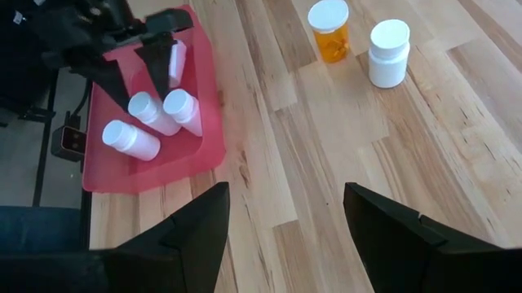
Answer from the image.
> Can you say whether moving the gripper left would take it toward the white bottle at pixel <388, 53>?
no
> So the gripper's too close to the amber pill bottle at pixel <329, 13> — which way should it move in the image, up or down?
down
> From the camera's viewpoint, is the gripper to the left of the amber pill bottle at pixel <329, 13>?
yes
